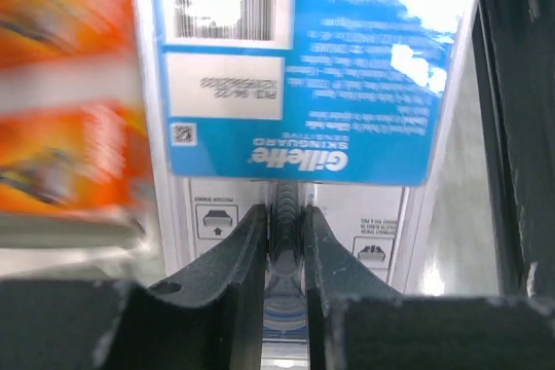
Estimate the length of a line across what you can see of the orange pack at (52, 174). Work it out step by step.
Real span ≈ 9.8 cm
Edge pixels: (49, 110), (55, 213)
Apparent span = sqrt((55 - 49)^2 + (213 - 110)^2) = 103 px
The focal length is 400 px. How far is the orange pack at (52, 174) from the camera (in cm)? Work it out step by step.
Depth = focal length * real span / apparent span = 400 * 9.8 / 103 = 38.1 cm
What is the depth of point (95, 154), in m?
0.367
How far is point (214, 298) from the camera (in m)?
0.060
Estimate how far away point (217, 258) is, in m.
0.093
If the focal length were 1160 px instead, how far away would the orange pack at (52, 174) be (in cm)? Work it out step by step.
Depth = focal length * real span / apparent span = 1160 * 9.8 / 103 = 110.4 cm
